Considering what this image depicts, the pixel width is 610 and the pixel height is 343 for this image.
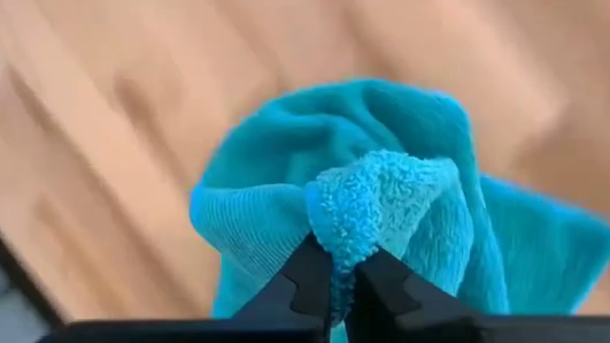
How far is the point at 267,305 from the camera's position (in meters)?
0.061

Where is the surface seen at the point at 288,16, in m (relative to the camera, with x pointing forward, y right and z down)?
(0.187, -0.008, -0.077)

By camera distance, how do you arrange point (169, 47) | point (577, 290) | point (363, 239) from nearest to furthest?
1. point (363, 239)
2. point (577, 290)
3. point (169, 47)

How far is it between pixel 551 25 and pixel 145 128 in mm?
210

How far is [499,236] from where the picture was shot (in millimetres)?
168

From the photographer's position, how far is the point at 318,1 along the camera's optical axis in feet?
0.598

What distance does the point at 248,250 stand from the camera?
0.406 ft

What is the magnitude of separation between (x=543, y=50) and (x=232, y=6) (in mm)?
148

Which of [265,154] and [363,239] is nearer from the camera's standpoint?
[363,239]

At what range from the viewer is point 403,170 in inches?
4.19

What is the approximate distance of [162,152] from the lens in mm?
215

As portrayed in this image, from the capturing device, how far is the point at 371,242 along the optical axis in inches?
3.41

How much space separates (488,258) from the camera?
155 millimetres

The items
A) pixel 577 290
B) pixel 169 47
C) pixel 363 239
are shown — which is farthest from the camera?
pixel 169 47

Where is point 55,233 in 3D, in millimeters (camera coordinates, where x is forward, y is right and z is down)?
(244, -167, 41)

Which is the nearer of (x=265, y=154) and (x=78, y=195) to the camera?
(x=265, y=154)

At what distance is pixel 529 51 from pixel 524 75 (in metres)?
0.010

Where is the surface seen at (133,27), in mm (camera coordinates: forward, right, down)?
(206, -96, -80)

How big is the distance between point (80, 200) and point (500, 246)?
9.50 inches

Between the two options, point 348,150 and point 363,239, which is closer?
point 363,239

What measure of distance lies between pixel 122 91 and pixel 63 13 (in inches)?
2.26

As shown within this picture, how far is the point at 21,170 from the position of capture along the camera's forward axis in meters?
0.242

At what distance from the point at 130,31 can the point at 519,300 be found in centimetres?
24.0
